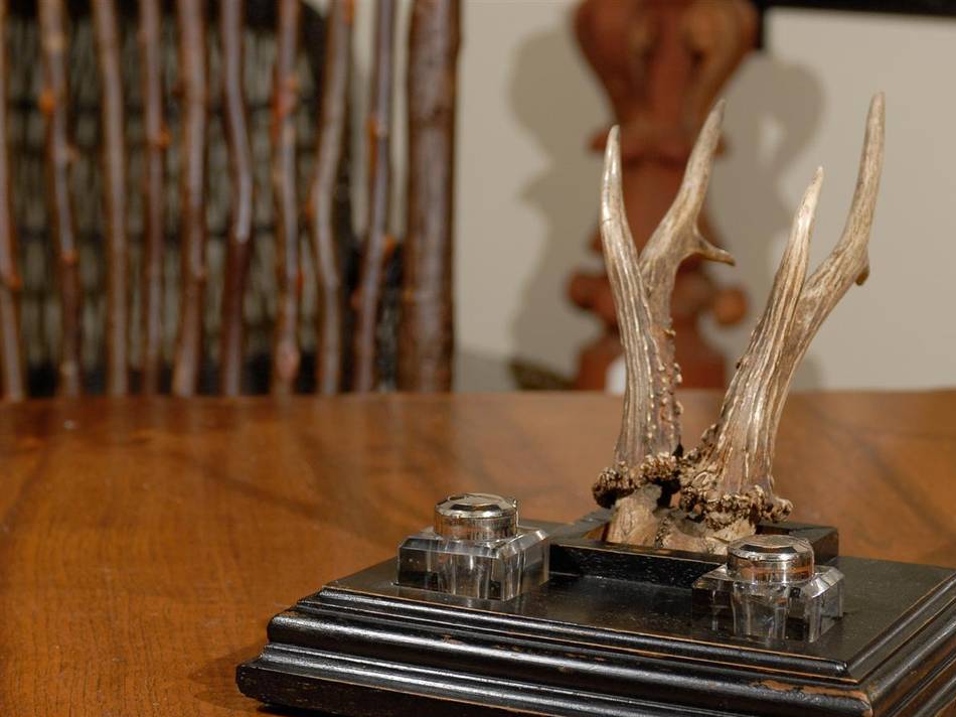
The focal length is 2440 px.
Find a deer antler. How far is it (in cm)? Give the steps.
Pixel: (772, 368)
Edges: (698, 549), (884, 101)
Size in pixels = √((884 - 698)² + (549 - 101)²) = 485 px
Actual size ≈ 19.8 cm
Distance from the camera = focal length × actual size / size in pixels = 2440 × 19.8 / 485 = 99.6 cm
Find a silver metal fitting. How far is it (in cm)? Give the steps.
Pixel: (477, 517)
Edges: (435, 519), (518, 516)
Size in pixels = √((518 - 435)² + (519 - 516)²) = 83 px
Actual size ≈ 3.2 cm
Distance from the camera = focal length × actual size / size in pixels = 2440 × 3.2 / 83 = 94.1 cm
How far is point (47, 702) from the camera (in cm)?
93.5
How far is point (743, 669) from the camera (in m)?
0.871
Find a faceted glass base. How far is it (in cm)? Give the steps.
Pixel: (474, 565)
Edges: (399, 565), (547, 563)
Size in pixels = √((547 - 399)² + (565 - 563)²) = 148 px
Actual size ≈ 5.7 cm
Distance from the camera = focal length × actual size / size in pixels = 2440 × 5.7 / 148 = 94.0 cm
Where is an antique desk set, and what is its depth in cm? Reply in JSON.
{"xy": [662, 572], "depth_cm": 94.9}
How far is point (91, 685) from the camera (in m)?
0.955
